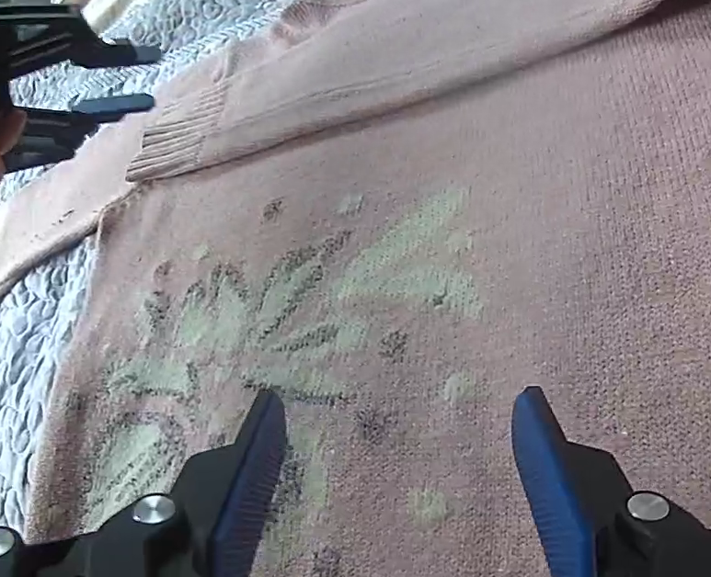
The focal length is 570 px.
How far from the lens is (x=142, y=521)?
7.7cm

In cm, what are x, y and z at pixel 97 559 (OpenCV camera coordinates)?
(-3.7, 3.9, 6.8)

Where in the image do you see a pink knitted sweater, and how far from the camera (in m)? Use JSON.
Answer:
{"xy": [533, 200], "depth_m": 0.213}

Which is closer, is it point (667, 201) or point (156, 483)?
point (667, 201)

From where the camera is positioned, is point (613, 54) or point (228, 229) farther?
point (228, 229)

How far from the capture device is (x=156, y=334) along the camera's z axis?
0.31 metres

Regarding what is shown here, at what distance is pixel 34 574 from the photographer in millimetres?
68

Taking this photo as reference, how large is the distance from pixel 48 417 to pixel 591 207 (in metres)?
0.32

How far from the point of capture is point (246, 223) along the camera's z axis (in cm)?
31.8

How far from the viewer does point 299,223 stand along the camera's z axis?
0.29 meters

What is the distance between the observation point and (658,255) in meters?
0.17

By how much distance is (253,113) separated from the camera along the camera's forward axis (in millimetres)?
369

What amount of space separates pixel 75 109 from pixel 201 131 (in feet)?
0.31

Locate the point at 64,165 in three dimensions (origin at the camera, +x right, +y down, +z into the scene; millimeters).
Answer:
(-298, -120, 512)

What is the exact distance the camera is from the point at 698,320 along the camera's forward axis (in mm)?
153

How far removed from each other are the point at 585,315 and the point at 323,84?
0.768 ft

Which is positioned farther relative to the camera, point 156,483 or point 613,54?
point 156,483

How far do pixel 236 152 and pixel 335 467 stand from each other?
0.23 meters
